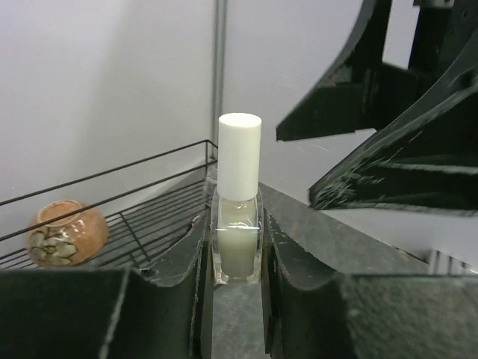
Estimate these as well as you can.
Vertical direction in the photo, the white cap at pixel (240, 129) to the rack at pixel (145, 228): down.
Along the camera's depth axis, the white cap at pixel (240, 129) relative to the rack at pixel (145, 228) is closer.
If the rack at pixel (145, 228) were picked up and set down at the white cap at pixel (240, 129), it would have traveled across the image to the right.
